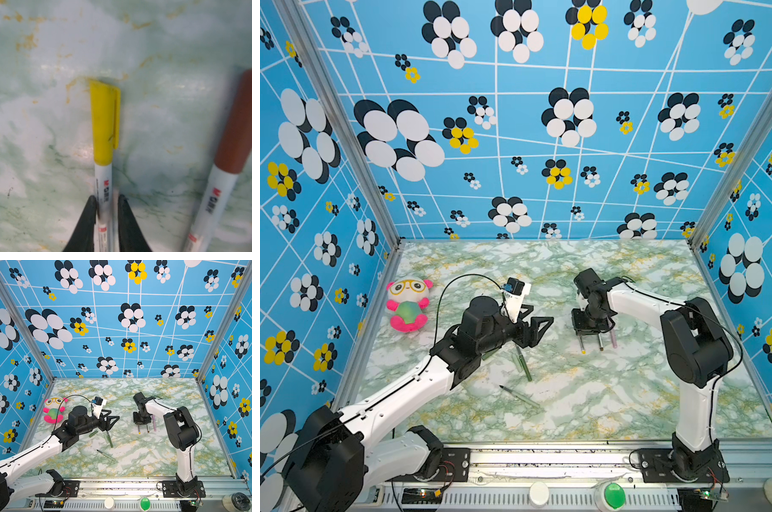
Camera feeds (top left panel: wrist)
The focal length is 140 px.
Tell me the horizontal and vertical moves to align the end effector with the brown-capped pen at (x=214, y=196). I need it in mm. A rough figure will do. 55 right; 24 up
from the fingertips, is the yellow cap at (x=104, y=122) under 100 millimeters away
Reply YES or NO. YES
